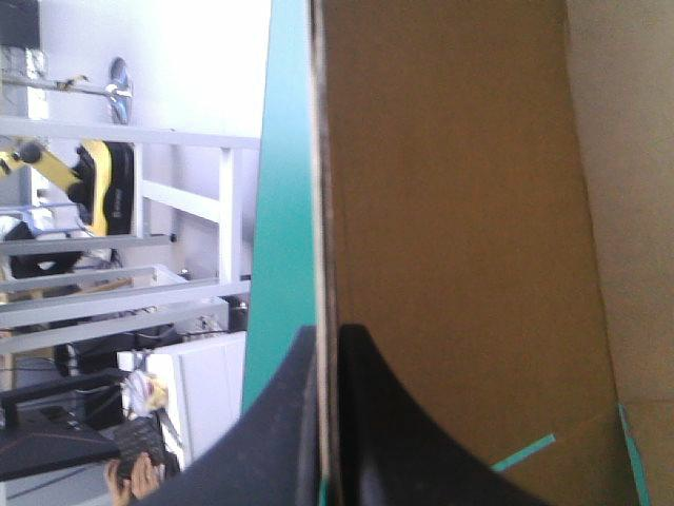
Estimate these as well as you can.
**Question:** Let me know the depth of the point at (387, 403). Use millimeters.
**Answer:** 84 mm

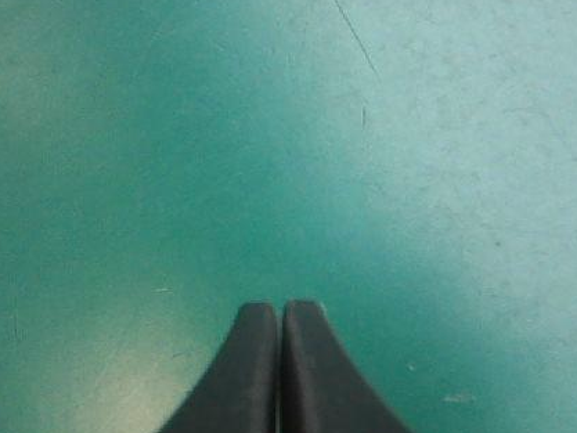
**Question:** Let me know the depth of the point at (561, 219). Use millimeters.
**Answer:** 224 mm

